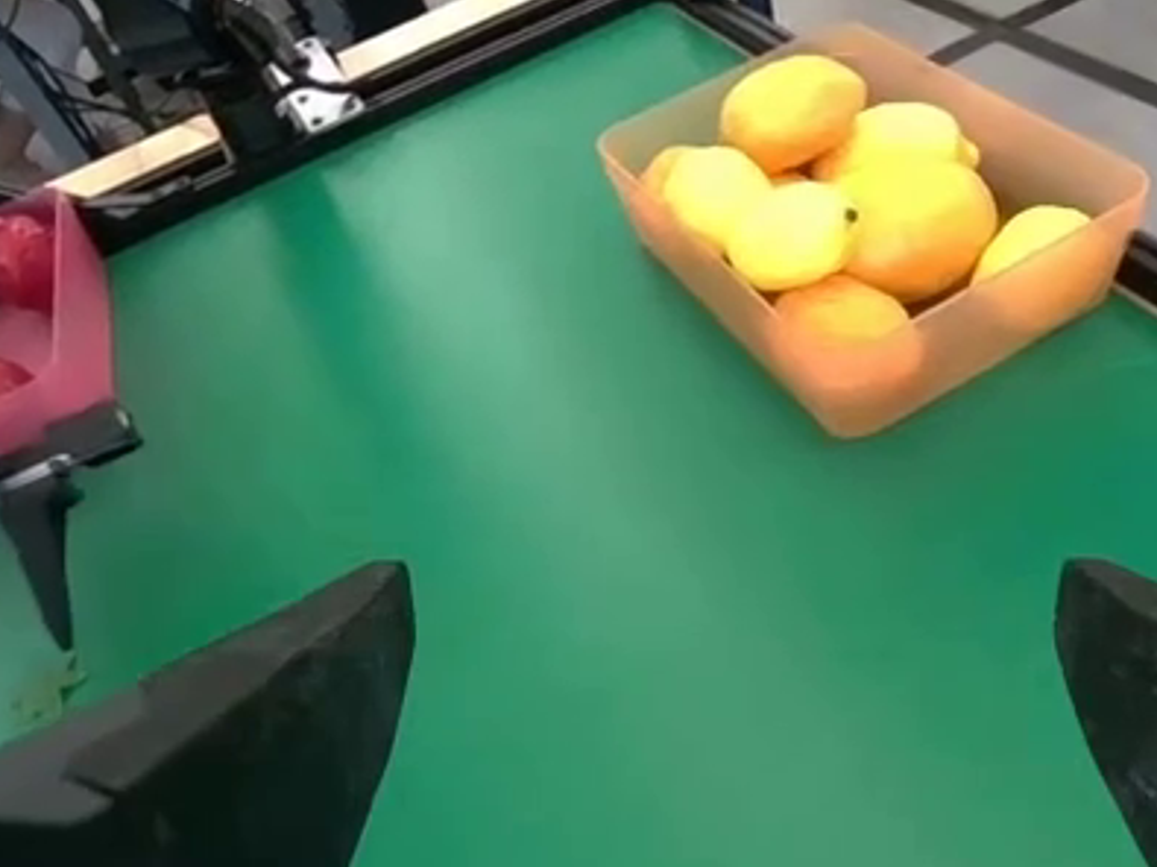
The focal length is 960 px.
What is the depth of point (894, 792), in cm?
34.7
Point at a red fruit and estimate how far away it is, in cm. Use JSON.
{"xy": [19, 253], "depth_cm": 68.3}
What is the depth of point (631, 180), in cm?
53.4
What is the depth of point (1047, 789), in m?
0.336
